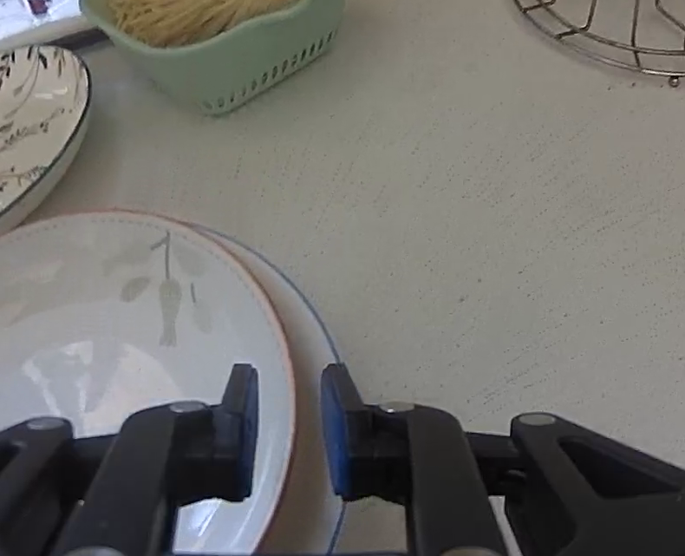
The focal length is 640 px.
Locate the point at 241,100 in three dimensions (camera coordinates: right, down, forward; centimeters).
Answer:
(-5.3, -9.5, 33.0)

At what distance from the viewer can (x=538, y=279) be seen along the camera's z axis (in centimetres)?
25.3

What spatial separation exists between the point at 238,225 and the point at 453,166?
104 millimetres

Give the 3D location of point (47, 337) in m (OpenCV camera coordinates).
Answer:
(-0.121, 0.027, 0.245)

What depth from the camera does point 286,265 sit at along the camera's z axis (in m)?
0.273

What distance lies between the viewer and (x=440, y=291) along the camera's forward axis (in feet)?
0.843

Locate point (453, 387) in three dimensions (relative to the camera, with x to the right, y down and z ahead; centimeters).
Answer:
(4.1, 4.0, 23.2)

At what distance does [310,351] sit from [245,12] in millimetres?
171

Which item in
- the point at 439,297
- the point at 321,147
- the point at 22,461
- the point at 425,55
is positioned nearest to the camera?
the point at 22,461

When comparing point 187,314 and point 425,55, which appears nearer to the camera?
point 187,314

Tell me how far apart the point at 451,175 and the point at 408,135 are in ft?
0.115

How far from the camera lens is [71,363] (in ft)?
0.796

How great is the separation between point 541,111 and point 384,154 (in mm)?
86

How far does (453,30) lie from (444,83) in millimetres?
54

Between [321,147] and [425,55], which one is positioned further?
[425,55]

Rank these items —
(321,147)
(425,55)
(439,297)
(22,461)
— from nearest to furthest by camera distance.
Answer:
(22,461) < (439,297) < (321,147) < (425,55)

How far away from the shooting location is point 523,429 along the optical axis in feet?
0.296

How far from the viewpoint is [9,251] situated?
0.241 metres

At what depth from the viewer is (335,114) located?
32.8cm

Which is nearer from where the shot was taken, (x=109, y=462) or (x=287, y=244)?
(x=109, y=462)

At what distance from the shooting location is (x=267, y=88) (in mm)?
347

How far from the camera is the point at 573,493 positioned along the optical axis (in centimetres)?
7.1

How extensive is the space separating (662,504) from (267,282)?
17.2cm
